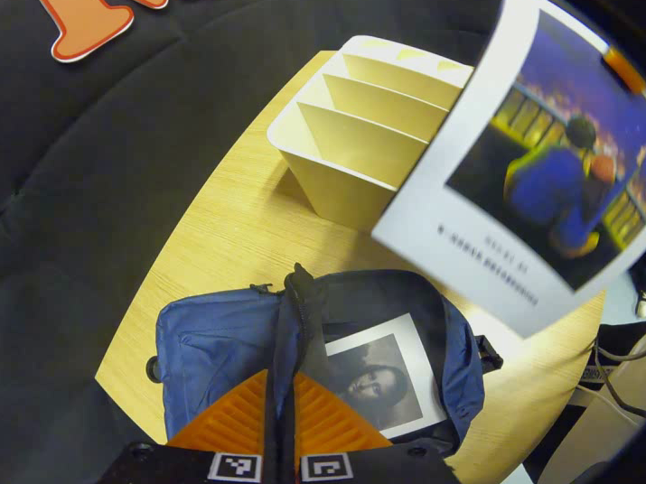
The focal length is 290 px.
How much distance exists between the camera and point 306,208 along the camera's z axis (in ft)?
1.590

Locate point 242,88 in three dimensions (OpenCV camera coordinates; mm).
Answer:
(-153, -381, 523)

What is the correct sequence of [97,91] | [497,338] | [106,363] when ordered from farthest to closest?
[106,363]
[497,338]
[97,91]

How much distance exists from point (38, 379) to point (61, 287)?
0.673ft

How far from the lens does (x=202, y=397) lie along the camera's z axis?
0.271 metres

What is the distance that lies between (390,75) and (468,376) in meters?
0.512

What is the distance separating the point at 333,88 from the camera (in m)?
0.399

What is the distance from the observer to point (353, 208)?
38.0 centimetres

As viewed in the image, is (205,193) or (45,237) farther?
(205,193)

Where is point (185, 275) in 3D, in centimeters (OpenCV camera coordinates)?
(-24.3, 6.7, 46.8)

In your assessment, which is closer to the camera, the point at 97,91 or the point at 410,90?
the point at 97,91

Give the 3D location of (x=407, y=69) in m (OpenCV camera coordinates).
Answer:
(0.158, -0.325, 0.387)

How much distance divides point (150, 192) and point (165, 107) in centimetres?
16.7

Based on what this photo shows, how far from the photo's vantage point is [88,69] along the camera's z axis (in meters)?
0.197

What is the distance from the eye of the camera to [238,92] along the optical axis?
1.704 ft

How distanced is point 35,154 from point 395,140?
44.3cm

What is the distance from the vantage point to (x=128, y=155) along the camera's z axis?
0.338 meters

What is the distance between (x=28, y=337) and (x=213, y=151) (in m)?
0.521

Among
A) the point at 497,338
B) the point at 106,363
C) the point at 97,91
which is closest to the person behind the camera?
the point at 97,91

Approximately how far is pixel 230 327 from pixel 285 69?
71.1 cm

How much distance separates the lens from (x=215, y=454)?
60mm

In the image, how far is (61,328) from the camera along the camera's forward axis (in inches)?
11.77

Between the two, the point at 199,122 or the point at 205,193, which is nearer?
the point at 199,122
